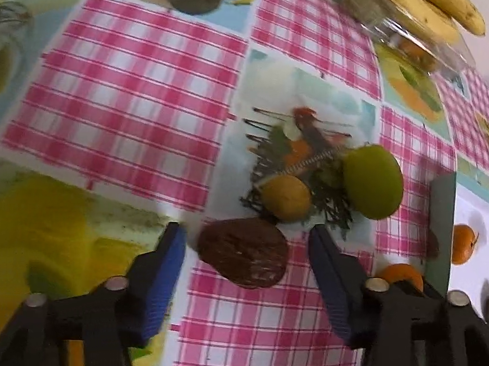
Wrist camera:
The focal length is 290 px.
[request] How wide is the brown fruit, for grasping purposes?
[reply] 4.4 cm
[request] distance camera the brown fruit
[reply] 12.4 cm
